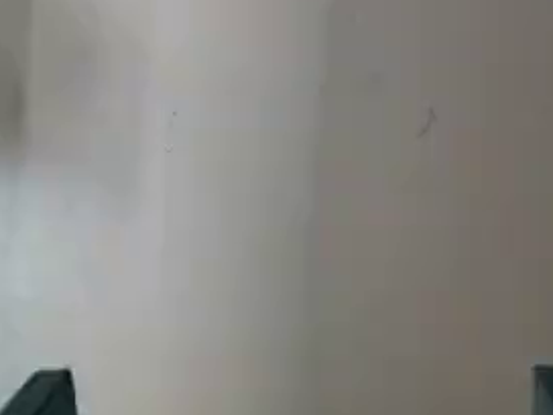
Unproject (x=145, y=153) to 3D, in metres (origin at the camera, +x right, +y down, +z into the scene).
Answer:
(-0.100, -0.044, 0.625)

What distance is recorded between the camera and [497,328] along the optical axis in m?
0.603

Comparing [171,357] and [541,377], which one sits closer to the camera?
[541,377]

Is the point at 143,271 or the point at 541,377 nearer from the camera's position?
the point at 541,377

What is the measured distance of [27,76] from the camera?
629mm

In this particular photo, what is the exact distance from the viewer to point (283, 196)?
2.007 feet

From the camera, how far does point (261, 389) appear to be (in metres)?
0.645

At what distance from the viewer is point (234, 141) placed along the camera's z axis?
61.0 cm

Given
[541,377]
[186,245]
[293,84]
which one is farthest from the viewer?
[186,245]

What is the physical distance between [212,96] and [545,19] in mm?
258

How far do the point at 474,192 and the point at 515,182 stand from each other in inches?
1.23

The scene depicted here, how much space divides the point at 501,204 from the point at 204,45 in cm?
25.5

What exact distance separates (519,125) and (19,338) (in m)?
0.430

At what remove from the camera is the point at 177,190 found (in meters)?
0.626

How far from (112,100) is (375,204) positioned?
0.218 meters

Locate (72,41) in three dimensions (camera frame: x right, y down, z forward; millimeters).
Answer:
(-158, -130, 618)

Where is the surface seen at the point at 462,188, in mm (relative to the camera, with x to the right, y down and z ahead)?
(141, -15, 586)

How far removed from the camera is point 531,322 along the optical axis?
597mm

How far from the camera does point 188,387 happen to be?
0.655 metres

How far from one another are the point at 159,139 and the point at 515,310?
302 millimetres

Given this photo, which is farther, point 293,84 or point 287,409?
point 287,409

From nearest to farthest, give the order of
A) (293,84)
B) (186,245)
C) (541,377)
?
(541,377) < (293,84) < (186,245)

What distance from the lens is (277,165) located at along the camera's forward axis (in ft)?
1.994
